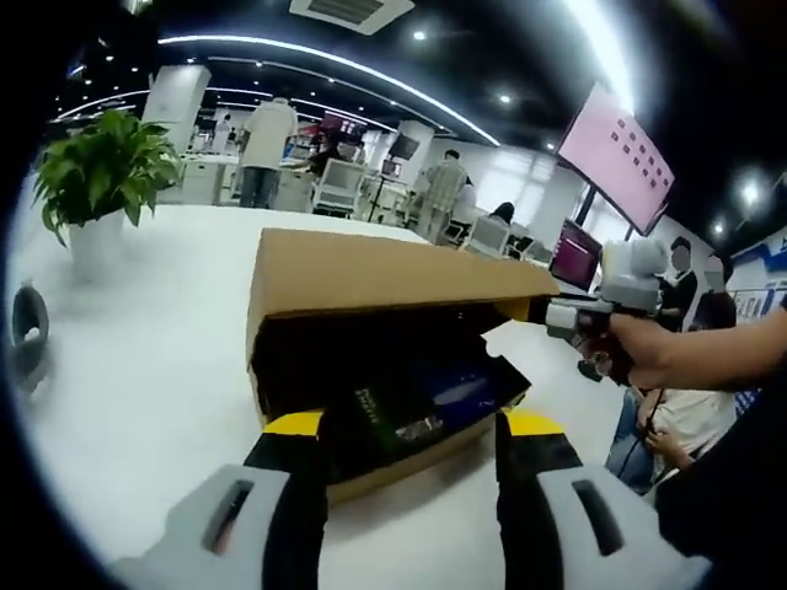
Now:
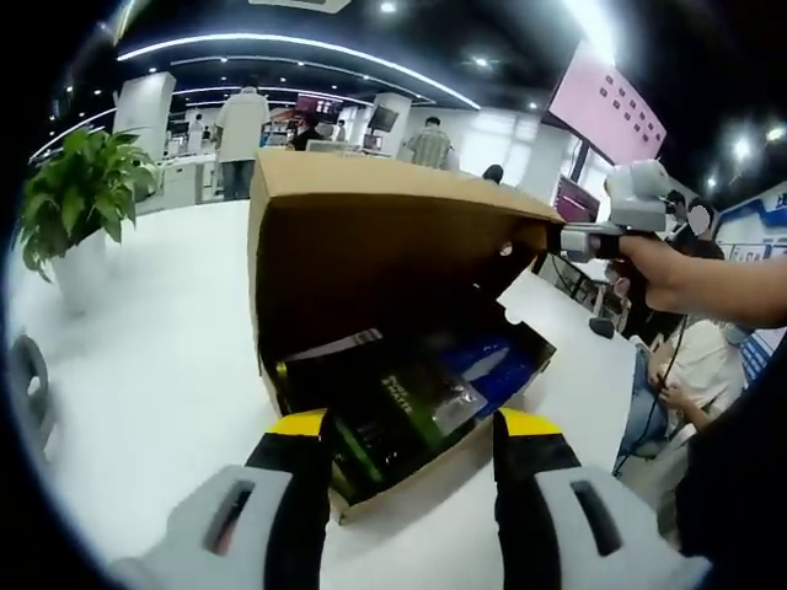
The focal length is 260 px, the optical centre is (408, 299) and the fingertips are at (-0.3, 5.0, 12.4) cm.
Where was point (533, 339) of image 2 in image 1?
[509, 373]
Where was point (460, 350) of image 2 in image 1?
[436, 376]
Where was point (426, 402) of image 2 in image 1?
[393, 417]
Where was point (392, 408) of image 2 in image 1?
[361, 417]
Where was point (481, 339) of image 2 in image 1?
[459, 368]
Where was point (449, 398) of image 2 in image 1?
[417, 417]
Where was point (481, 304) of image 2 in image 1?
[464, 335]
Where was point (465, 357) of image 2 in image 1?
[440, 382]
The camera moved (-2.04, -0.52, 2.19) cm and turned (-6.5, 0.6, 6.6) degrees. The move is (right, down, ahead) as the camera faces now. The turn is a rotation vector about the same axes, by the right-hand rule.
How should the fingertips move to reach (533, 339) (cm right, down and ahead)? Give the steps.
Match in image 1: (509, 373)
Lens distortion: too large to triangulate
Depth ≈ 30.1 cm
Right of the camera ≈ 15.9 cm
Down from the camera ≈ 5.1 cm
Offset = (right, down, depth) − fingertips = (15.9, 5.1, 30.1) − (-0.3, 5.0, 12.4) = (16.2, 0.1, 17.7) cm
Between the fingers? no
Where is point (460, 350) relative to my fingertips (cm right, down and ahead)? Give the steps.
Match in image 1: (436, 376)
Lens distortion: small
Without the rotation = (436, 376) rotated by (6.5, -0.6, -6.6) degrees = (439, 341)
Shift in x = 439 − 460 = -21 px
Pixels from centre = 439 − 408 = 31 px
Depth = (focal length × move right − pixels from centre × move ahead) ÷ shift = (260 × (-2.04) − 31 × 2.19) ÷ (-21) = (-530.4 − 67.89) ÷ (-21) = -598.29 ÷ (-21) = 28.5 cm
Right of the camera ≈ 5.9 cm
Down from the camera ≈ 5.8 cm
Offset = (right, down, depth) − fingertips = (5.9, 5.8, 28.5) − (-0.3, 5.0, 12.4) = (6.2, 0.8, 16.1) cm
Between the fingers? no
